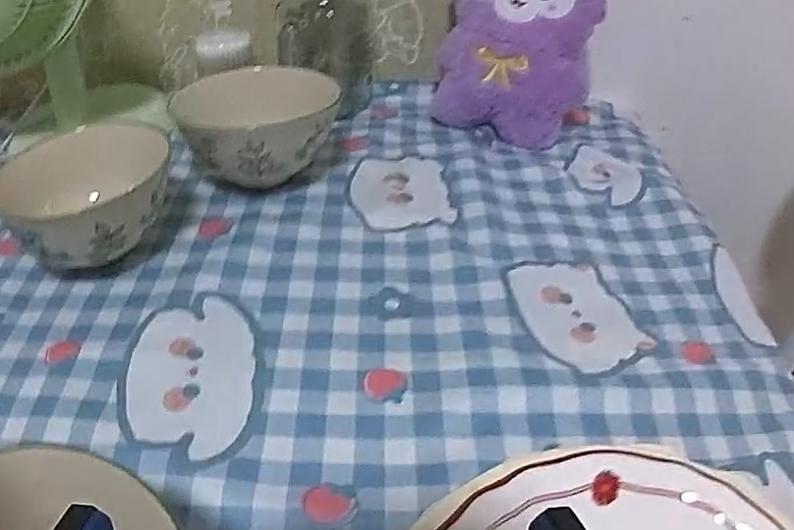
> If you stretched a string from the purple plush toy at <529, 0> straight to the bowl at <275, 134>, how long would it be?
25.5 cm.
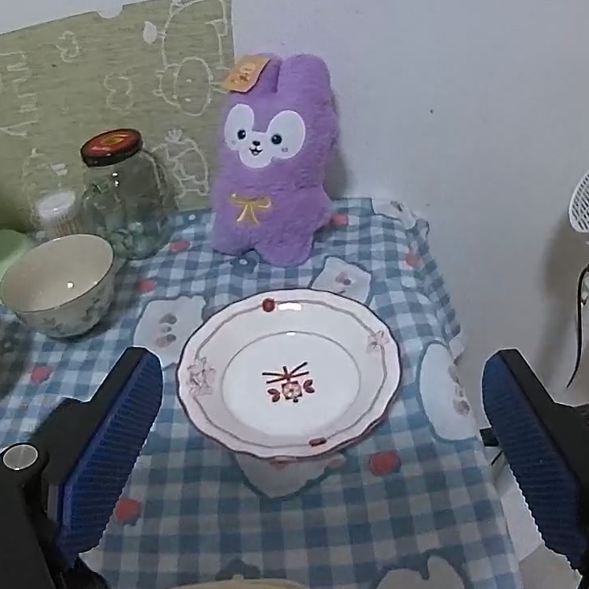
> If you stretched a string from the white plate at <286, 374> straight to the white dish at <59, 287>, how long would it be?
26.3 cm.
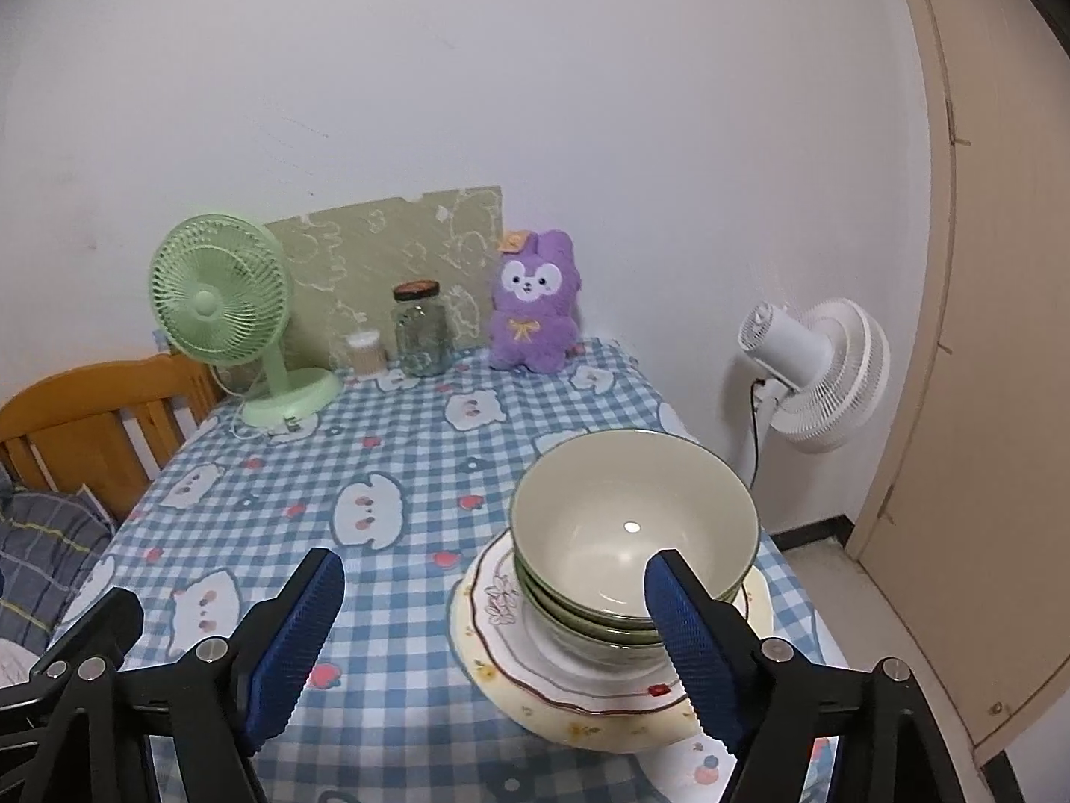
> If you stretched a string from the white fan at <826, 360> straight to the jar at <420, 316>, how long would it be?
66.7 cm.
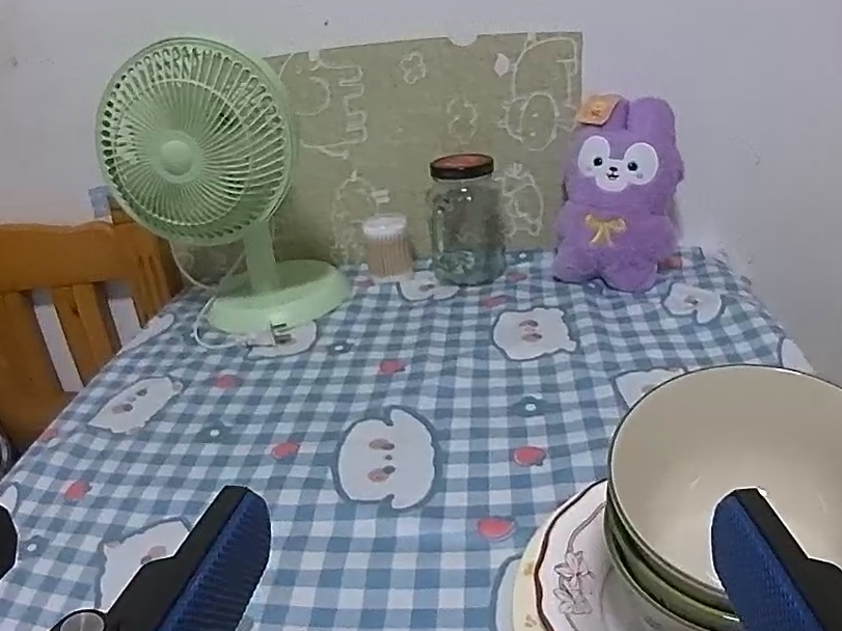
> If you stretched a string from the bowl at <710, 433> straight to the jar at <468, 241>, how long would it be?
47.7 cm.
